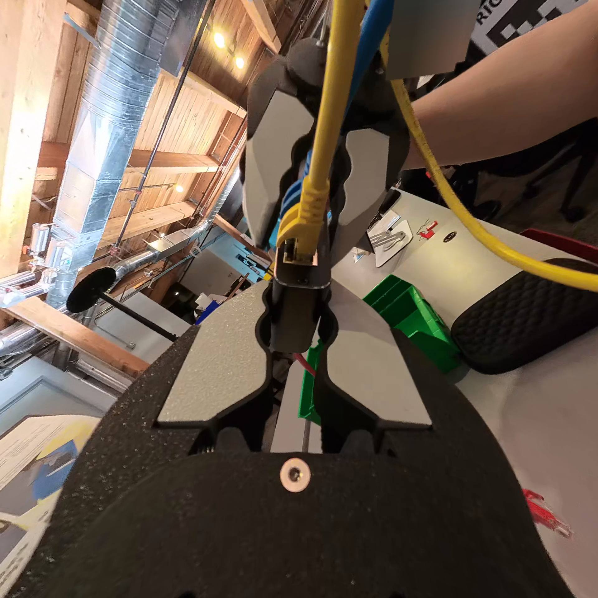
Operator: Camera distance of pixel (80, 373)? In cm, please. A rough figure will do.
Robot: 399
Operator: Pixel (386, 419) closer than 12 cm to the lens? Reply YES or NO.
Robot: YES.
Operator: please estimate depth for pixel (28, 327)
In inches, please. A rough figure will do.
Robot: 102
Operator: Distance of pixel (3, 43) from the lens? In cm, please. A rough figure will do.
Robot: 147
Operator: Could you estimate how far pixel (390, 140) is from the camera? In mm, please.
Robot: 148
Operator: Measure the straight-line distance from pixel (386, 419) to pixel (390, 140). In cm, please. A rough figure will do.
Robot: 15
